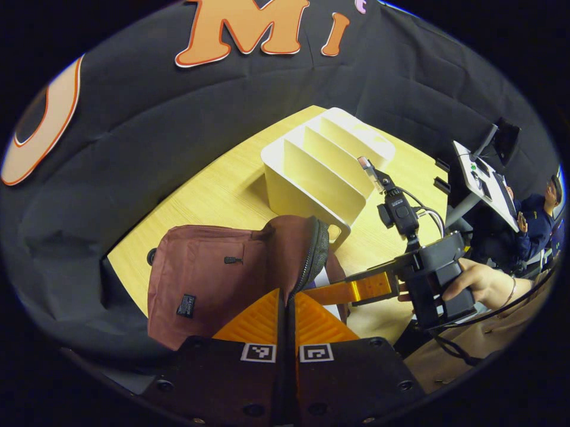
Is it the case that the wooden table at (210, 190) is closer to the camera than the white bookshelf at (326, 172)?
no
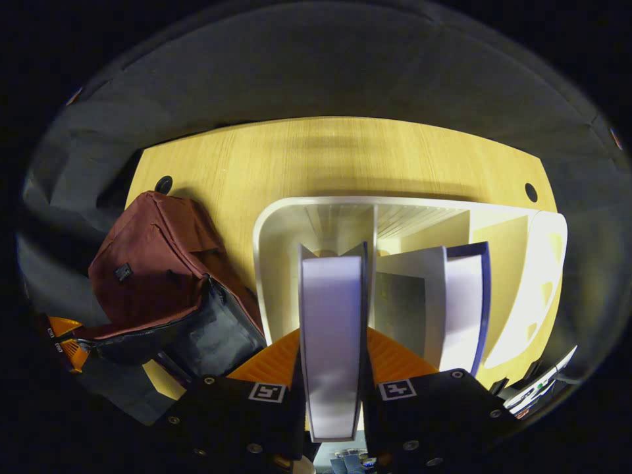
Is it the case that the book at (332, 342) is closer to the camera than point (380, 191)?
yes
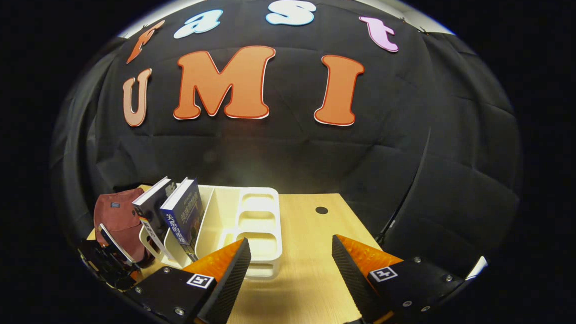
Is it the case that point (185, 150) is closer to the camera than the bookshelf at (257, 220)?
no
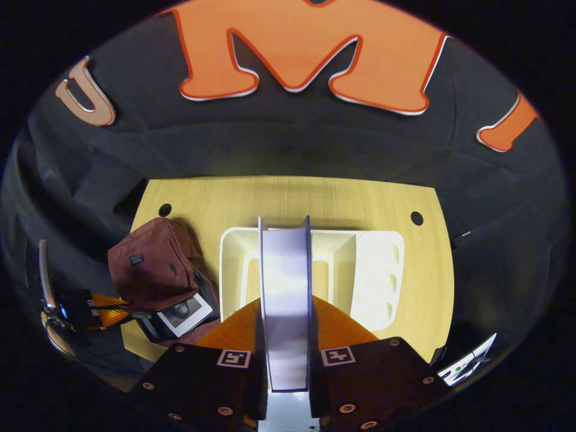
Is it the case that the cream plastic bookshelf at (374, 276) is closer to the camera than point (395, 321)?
yes
